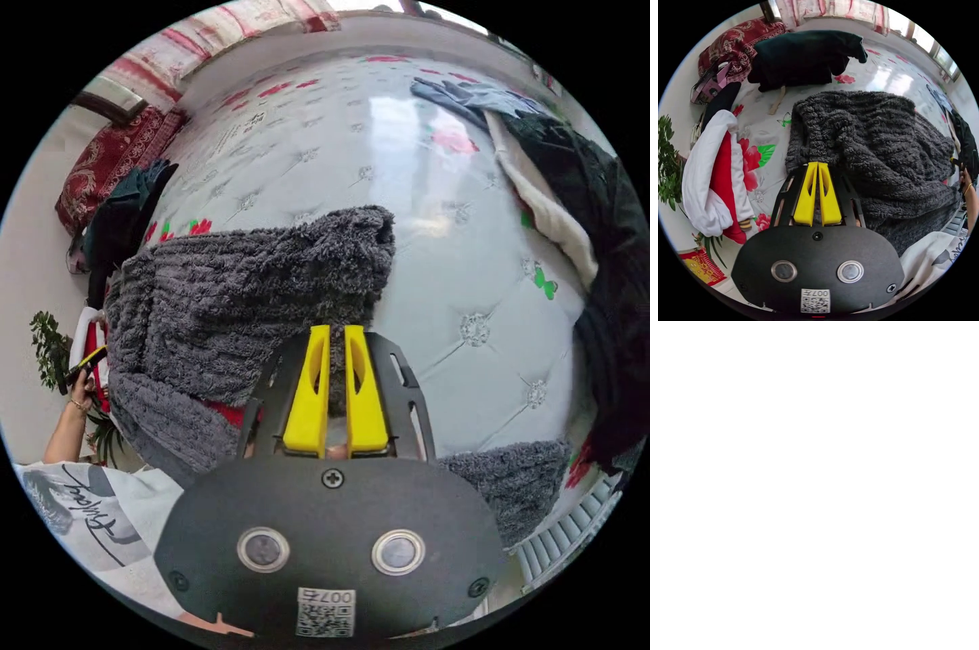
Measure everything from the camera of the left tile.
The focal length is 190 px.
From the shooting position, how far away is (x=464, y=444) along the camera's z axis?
0.15m

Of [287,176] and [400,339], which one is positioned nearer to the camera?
[400,339]

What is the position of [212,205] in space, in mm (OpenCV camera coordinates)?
(-232, -259, 294)

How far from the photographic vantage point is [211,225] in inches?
11.11

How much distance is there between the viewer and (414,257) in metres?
0.18

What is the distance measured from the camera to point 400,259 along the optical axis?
0.619 ft

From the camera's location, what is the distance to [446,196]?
176 mm

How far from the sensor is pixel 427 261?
18.0 cm

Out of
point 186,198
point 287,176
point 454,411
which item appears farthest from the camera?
point 186,198

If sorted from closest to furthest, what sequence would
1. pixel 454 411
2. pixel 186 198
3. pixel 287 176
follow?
pixel 454 411
pixel 287 176
pixel 186 198

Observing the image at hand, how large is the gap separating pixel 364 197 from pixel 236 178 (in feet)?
0.94

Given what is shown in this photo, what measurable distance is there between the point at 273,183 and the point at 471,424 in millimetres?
430

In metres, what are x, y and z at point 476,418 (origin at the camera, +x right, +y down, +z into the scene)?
(0.156, 0.089, 0.152)

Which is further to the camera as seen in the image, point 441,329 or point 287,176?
point 287,176

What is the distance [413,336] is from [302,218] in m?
0.20

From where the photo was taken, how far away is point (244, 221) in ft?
0.84

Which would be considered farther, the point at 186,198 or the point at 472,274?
the point at 186,198

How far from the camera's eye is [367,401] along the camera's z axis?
0.07 metres

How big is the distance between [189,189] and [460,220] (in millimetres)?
633

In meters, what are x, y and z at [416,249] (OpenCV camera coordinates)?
(0.098, -0.092, 0.184)

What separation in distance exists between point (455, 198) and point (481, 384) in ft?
0.73

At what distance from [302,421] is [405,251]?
196 millimetres

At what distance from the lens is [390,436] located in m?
0.06
